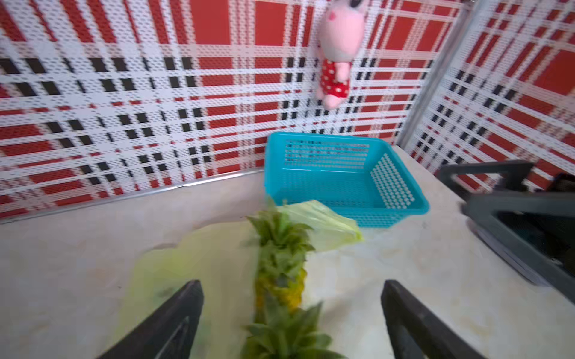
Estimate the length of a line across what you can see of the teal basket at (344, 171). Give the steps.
True size ≈ 35.8 cm
Opposite edges: (264, 175), (418, 186)
Size in the image = √((418 - 264)² + (186 - 175)²) = 154 px
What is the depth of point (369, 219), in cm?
45.1
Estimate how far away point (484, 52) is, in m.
0.553
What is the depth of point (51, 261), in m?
0.373
